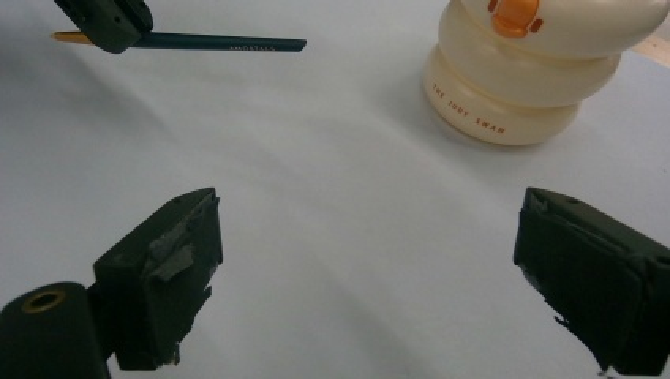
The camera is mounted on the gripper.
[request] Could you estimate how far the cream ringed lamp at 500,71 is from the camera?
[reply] around 18.4 centimeters
